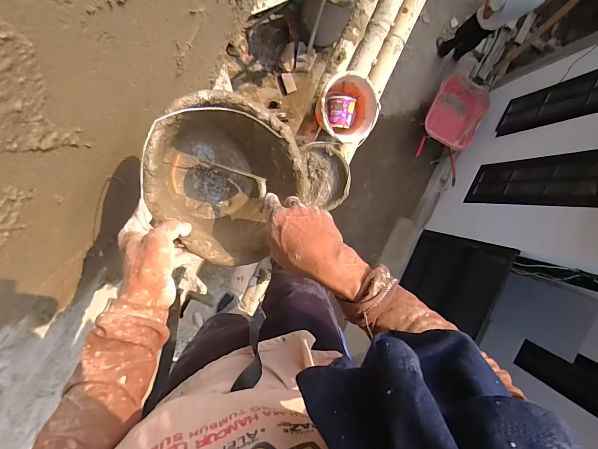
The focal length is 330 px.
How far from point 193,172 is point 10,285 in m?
0.315

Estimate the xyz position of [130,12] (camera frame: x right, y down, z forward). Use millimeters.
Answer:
(-205, -259, 403)

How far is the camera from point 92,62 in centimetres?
38.3

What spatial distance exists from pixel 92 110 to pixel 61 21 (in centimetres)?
12.8

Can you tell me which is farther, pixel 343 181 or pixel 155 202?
pixel 343 181

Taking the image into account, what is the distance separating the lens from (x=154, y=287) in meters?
0.389

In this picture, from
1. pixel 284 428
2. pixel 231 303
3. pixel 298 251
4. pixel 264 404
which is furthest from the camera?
pixel 231 303

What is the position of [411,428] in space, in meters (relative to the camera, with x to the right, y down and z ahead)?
(0.058, 0.104, 0.169)

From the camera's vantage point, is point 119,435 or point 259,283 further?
point 259,283

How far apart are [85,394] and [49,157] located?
0.872 ft

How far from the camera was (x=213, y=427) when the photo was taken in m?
0.311

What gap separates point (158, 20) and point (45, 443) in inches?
20.95

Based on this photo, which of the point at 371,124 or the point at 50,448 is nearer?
the point at 50,448

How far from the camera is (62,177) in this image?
430mm

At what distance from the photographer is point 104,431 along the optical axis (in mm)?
335

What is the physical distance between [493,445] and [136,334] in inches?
13.43

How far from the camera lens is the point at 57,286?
0.547 metres

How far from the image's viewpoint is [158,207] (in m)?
0.439

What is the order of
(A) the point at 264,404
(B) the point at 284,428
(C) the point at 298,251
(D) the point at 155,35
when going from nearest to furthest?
(B) the point at 284,428 < (A) the point at 264,404 < (C) the point at 298,251 < (D) the point at 155,35

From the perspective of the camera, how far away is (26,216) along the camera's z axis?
39.5cm

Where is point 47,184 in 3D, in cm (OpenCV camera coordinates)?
(-30.9, -5.0, 40.5)

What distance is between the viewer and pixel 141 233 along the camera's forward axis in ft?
1.367

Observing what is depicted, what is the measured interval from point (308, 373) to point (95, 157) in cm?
43.9
